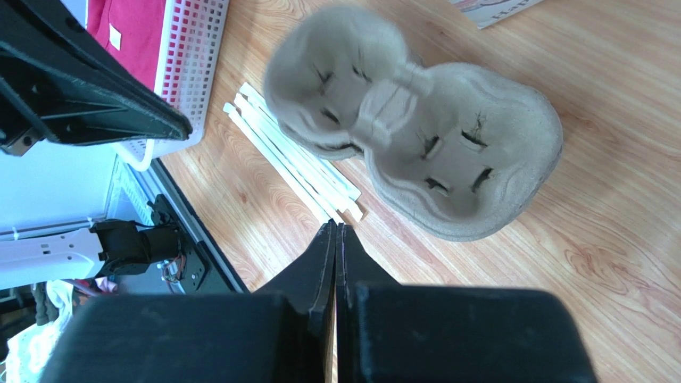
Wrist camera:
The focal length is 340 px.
Where along the depth axis is pixel (579, 135), counting from the camera?
259 millimetres
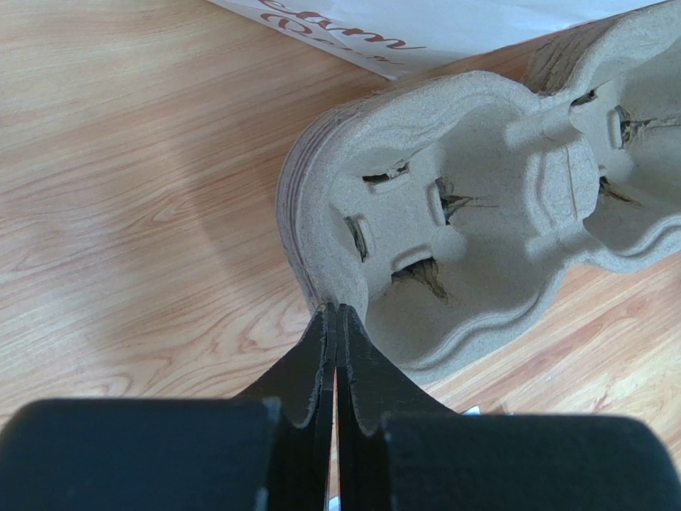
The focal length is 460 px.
Where along the depth axis is pixel (67, 471), counting from the camera?
30 millimetres
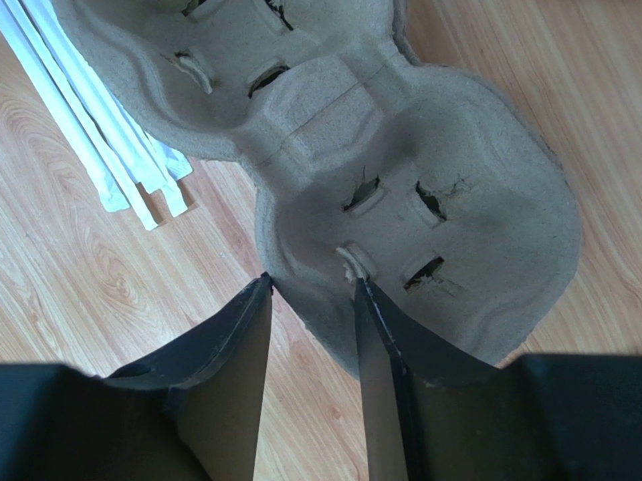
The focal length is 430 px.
Where along the depth axis is pixel (332, 46), counting from the camera?
171 millimetres
